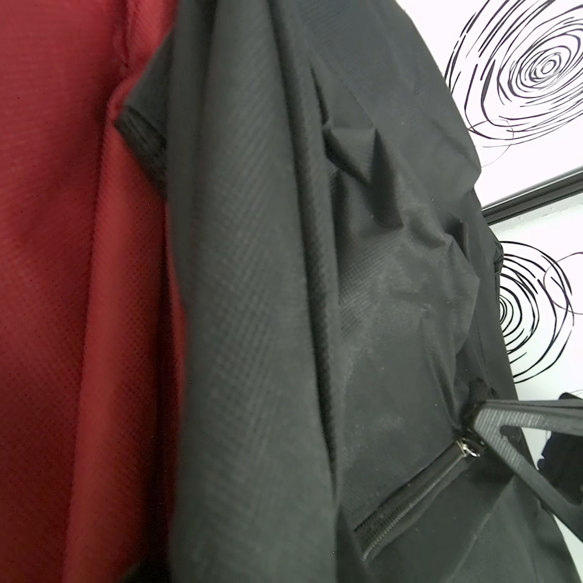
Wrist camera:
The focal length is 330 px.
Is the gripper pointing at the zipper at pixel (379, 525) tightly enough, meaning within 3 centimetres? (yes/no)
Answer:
no
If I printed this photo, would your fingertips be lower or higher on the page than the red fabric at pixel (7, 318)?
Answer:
lower
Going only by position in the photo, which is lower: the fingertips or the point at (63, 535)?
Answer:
the point at (63, 535)
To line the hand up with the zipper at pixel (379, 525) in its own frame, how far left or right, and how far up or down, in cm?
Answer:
right: 3.5 / down: 5.3
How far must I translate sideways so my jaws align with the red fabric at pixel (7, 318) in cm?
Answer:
left: 5.4
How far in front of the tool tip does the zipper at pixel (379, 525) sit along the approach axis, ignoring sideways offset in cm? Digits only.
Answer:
1.8
